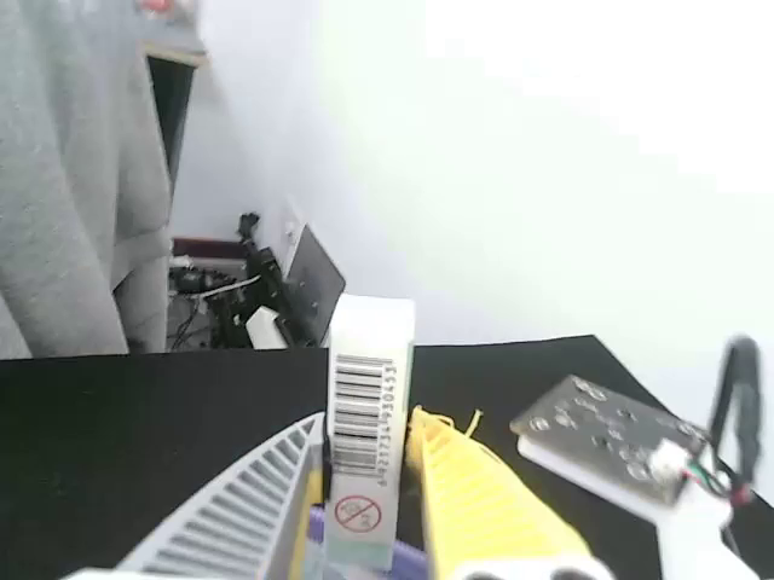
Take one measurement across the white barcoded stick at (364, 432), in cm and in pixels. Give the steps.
True size ≈ 1.9 cm
Endpoints: (327, 430), (404, 436)
Size in the image = √((404 - 327)² + (436 - 430)²) = 77 px
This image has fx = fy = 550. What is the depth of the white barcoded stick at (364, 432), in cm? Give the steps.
Distance = focal length · true size / size in the image = 550 · 1.9 / 77 = 13.6 cm
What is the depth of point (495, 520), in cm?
10.5
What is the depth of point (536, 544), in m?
0.10
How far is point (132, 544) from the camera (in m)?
0.32
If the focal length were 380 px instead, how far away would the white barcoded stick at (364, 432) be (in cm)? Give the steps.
Distance = focal length · true size / size in the image = 380 · 1.9 / 77 = 9.4 cm
